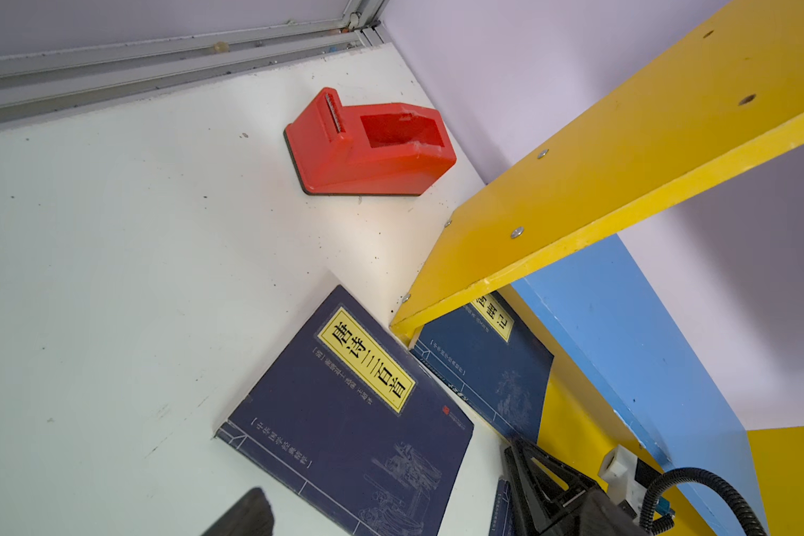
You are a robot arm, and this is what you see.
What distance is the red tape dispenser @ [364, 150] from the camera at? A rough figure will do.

Approx. 314 mm.

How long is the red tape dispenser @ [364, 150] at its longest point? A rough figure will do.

Approx. 161 mm.

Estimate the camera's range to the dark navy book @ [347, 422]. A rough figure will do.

Approx. 283 mm.

